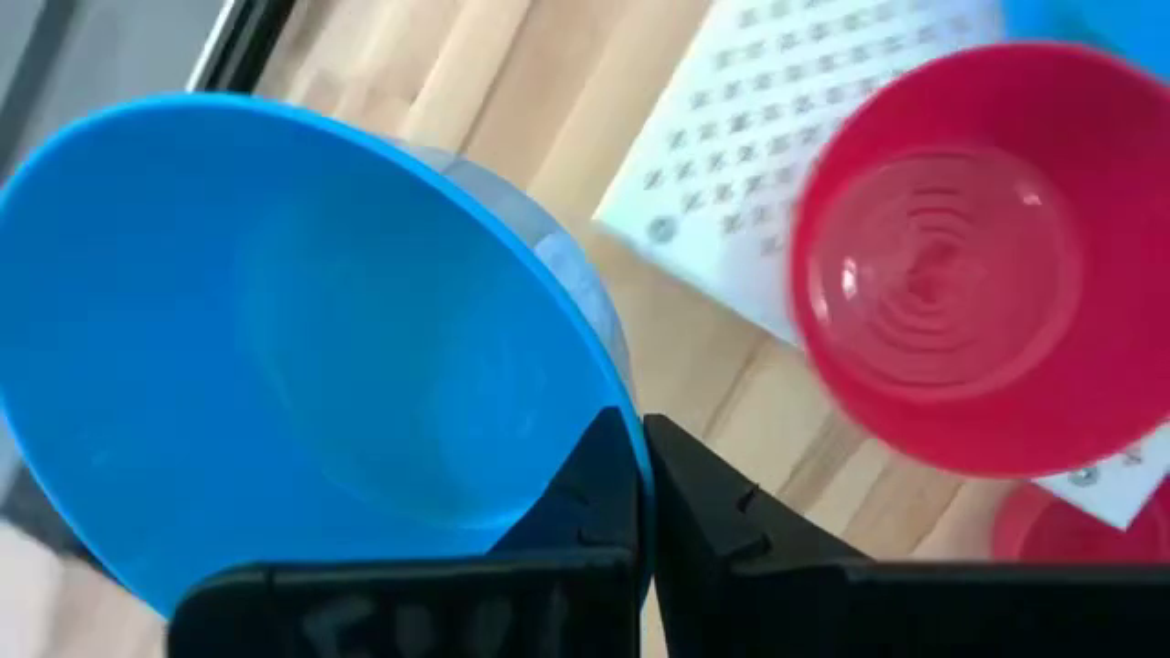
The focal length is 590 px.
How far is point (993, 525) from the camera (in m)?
0.34
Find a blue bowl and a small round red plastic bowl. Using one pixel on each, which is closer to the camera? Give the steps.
Blue bowl: pixel (311, 377), depth ≈ 14.9 cm
Small round red plastic bowl: pixel (980, 231), depth ≈ 19.1 cm
Comparison: 14.9 < 19.1
Closer to the camera: blue bowl
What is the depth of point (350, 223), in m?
0.13
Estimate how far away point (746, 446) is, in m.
0.35
